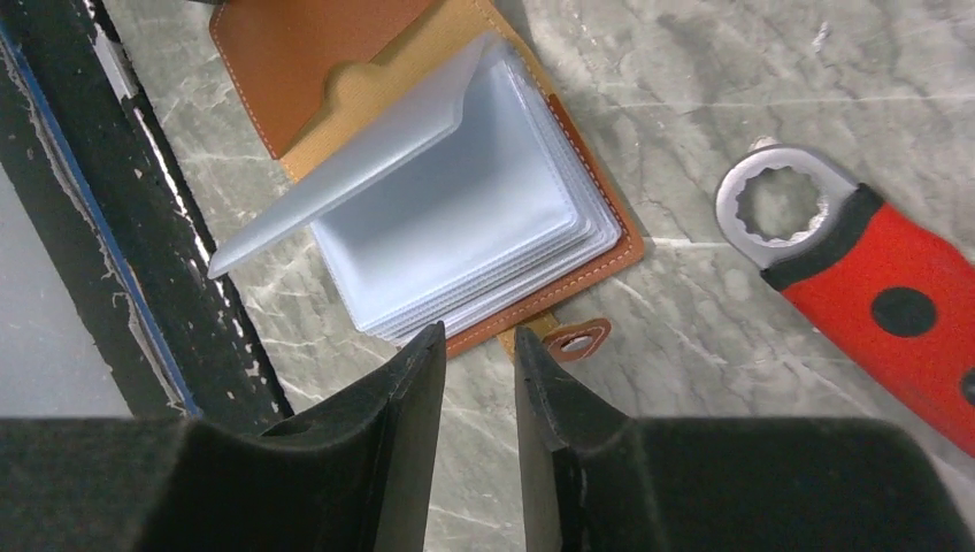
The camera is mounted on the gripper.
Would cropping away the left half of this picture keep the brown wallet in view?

no

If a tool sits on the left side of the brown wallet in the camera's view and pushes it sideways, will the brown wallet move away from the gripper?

no

